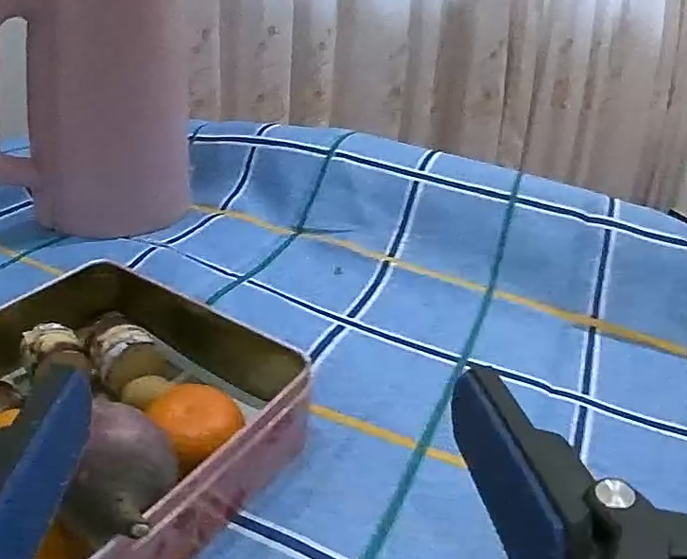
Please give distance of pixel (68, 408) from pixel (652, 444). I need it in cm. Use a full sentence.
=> Measured point to point, pixel (68, 408) and pixel (652, 444) are 29.8 cm apart.
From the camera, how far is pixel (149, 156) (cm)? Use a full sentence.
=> The depth of pixel (149, 156) is 41.9 cm.
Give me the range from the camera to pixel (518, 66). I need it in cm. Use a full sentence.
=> Pixel (518, 66) sits 143.6 cm from the camera.
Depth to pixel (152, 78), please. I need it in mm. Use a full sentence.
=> The camera is separated from pixel (152, 78) by 392 mm.
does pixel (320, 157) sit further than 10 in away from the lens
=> yep
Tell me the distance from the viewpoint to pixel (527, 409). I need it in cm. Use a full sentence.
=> Along the camera's viewing axis, pixel (527, 409) is 30.6 cm out.
